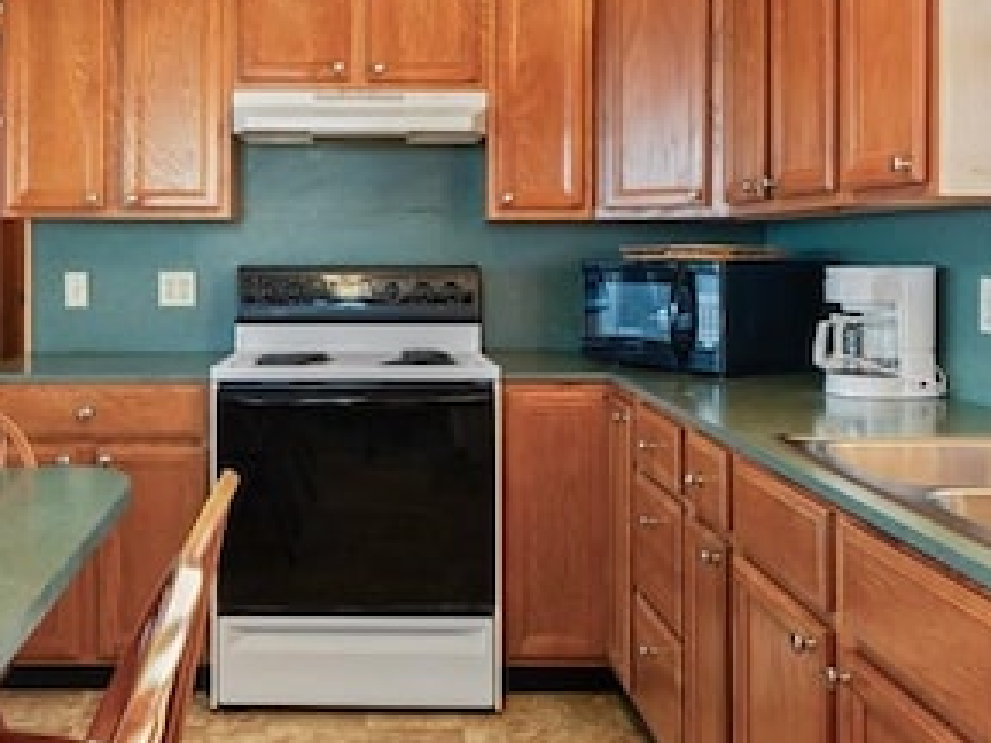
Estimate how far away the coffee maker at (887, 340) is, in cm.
241.0
